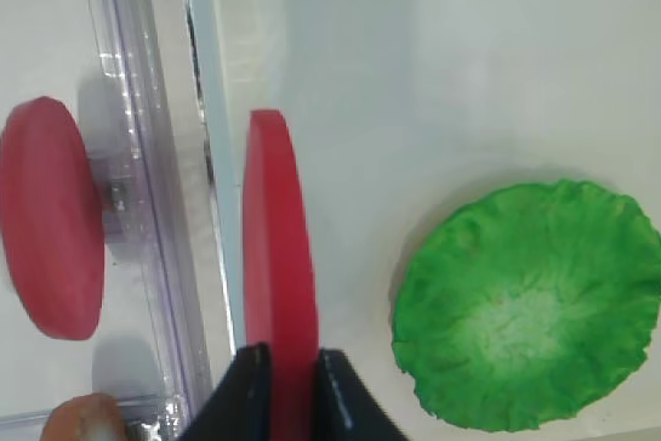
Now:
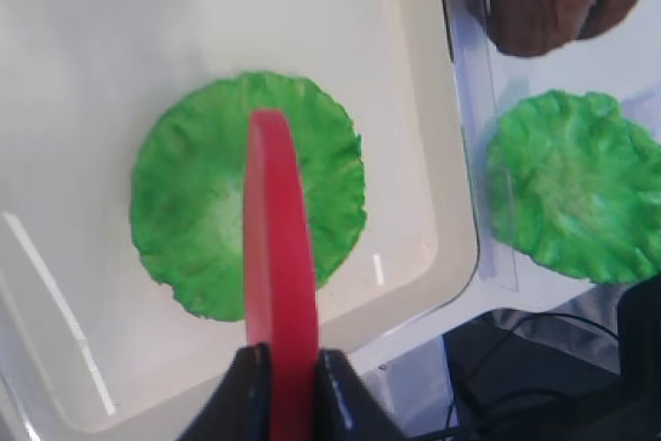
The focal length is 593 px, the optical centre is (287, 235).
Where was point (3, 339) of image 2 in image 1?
hidden
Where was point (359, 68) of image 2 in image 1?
out of view
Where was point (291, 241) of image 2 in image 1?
moved
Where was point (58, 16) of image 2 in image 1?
[384, 84]
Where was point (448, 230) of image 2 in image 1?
out of view
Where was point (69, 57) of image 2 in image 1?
[381, 126]
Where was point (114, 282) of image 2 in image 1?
[352, 349]
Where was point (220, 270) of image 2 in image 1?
[466, 373]
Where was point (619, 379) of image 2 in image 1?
out of view
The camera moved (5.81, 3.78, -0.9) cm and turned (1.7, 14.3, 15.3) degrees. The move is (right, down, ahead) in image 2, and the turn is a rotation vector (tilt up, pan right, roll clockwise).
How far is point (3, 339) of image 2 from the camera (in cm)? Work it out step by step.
Same point in image 1: hidden, so can't triangulate
Estimated depth ~ 26.9 cm
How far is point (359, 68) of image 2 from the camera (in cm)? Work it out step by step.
Same point in image 1: out of view, so can't triangulate
Estimated depth ~ 31.7 cm
